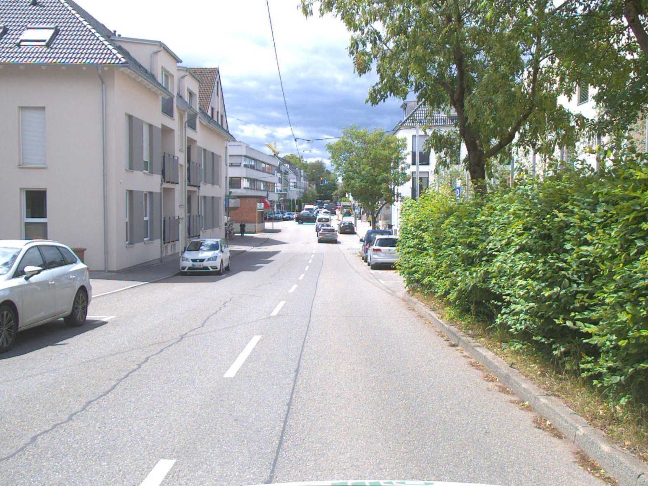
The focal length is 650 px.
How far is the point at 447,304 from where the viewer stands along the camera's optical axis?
12.7 m

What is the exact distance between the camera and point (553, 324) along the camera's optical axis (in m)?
6.60

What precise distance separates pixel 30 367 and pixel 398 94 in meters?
7.85

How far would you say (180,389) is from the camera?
259 inches

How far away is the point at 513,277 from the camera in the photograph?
25.6ft

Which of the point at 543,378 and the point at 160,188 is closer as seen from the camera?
the point at 543,378

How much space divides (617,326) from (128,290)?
16.3 meters

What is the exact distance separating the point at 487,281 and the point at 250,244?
4960cm

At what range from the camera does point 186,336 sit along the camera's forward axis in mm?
9966

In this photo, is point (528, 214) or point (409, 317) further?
point (409, 317)

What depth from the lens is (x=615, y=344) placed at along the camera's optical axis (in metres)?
4.92

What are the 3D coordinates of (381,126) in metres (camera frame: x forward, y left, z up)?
(43.94, -3.89, 7.45)

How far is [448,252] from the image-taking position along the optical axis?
1064 cm

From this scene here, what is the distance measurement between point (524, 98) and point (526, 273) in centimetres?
523

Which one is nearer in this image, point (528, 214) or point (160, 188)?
point (528, 214)

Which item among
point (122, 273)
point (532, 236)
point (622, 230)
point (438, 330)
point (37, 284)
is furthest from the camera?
point (122, 273)

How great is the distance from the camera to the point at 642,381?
15.5 feet

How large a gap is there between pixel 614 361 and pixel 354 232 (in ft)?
238

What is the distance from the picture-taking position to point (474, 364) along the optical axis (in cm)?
795

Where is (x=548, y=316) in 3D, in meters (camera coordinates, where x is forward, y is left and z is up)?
(6.79, -2.35, -0.74)

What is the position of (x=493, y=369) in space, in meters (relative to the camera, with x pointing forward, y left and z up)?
(7.54, -1.96, -1.41)

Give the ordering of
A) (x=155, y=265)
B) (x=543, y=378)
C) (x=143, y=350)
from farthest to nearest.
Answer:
(x=155, y=265)
(x=143, y=350)
(x=543, y=378)

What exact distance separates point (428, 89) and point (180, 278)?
15250 mm
